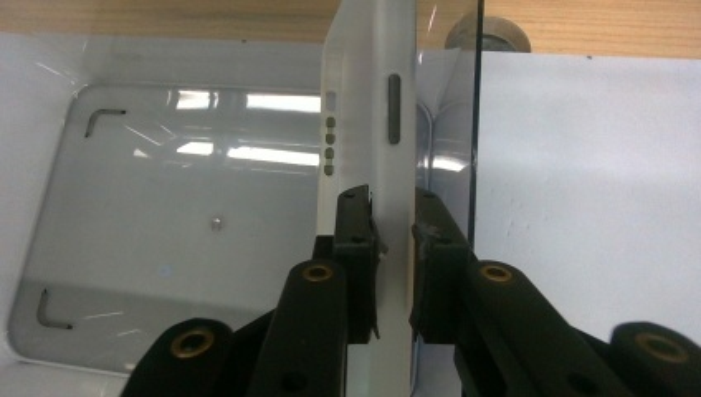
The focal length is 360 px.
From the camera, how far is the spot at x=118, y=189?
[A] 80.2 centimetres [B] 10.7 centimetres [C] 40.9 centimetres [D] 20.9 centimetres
D
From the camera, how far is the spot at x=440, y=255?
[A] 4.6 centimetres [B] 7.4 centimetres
B
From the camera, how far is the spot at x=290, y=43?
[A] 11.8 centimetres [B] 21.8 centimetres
B
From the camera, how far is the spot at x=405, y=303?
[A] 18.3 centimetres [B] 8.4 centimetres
B
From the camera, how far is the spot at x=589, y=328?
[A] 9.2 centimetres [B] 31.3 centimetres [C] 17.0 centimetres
C
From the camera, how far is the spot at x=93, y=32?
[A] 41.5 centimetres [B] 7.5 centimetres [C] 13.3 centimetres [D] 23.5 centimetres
D
